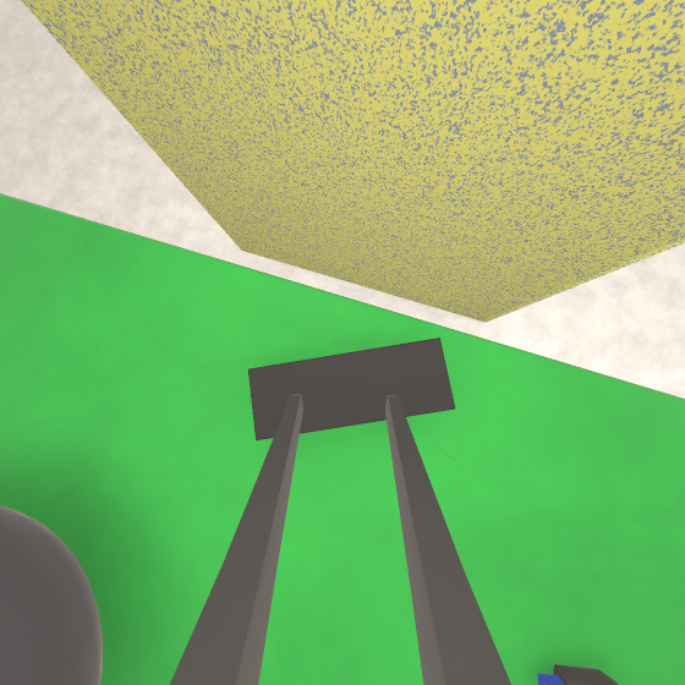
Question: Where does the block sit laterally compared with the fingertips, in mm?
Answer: right by 4

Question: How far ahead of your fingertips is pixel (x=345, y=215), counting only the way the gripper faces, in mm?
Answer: 430

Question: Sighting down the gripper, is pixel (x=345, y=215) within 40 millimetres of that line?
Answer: yes

